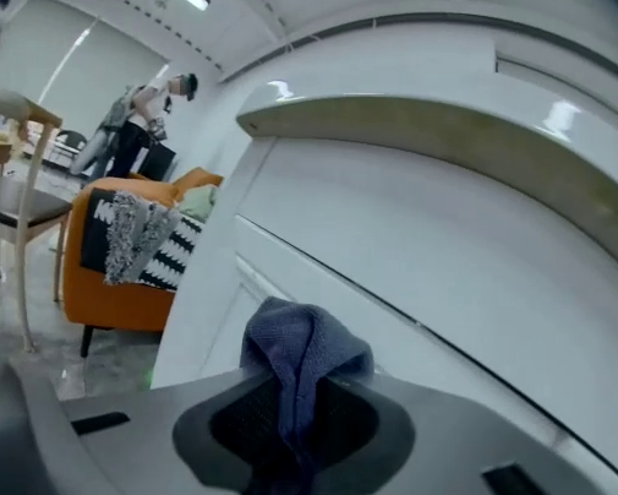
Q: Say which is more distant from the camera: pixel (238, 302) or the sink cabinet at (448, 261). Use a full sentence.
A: Between pixel (238, 302) and the sink cabinet at (448, 261), the more distant from the lens is pixel (238, 302).
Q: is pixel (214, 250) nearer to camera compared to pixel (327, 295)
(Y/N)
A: N
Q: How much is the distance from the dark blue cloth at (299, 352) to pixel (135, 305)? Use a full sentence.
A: Taking depth into account, the dark blue cloth at (299, 352) and pixel (135, 305) are 24.7 inches apart.
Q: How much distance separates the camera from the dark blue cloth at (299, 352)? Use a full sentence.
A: Measured from the camera, the dark blue cloth at (299, 352) is 3.3 inches away.
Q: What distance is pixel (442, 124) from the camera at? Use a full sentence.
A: The depth of pixel (442, 124) is 2.9 inches.
